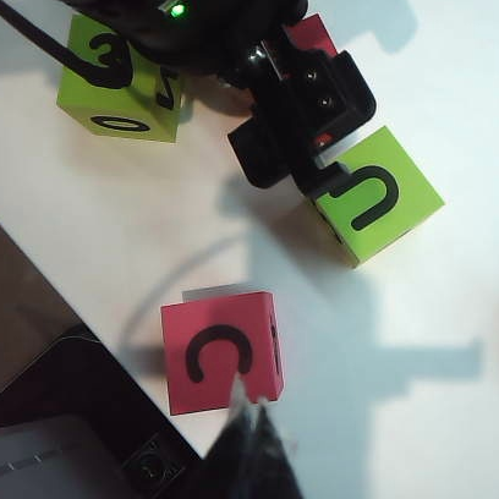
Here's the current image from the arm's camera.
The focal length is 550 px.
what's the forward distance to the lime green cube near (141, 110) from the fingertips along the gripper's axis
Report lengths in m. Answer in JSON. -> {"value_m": 0.207}
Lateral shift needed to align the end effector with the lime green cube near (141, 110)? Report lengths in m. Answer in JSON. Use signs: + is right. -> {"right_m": -0.080}
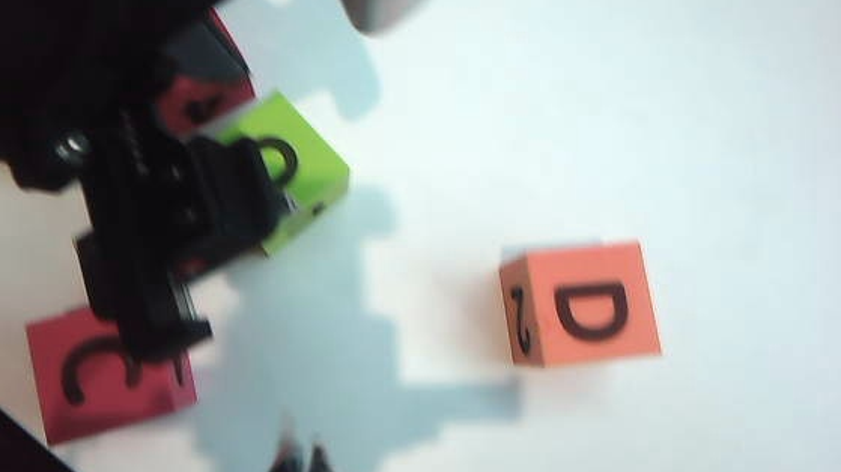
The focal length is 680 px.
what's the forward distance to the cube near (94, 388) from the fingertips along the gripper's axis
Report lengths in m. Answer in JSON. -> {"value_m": 0.131}
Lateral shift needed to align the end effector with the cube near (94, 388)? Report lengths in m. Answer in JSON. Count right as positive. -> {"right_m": -0.104}
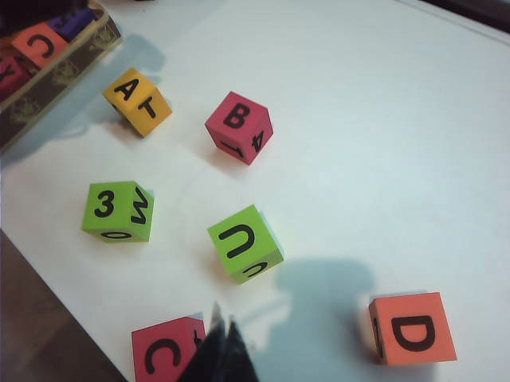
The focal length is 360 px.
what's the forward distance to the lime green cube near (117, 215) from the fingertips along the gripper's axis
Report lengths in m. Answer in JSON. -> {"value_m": 0.236}
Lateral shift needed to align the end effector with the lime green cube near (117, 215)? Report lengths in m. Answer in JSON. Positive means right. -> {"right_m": -0.140}
